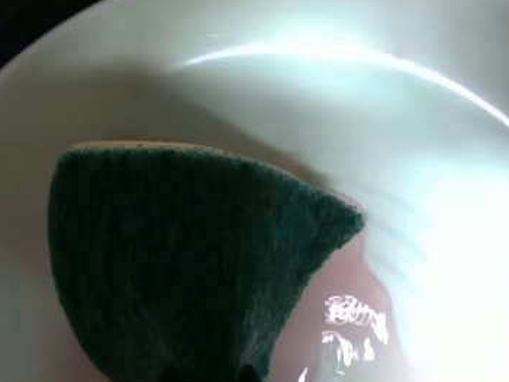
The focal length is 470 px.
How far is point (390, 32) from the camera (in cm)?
10.3
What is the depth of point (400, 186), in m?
0.105
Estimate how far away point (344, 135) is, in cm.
10.4
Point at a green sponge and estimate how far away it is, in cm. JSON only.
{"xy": [195, 237], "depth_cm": 8.2}
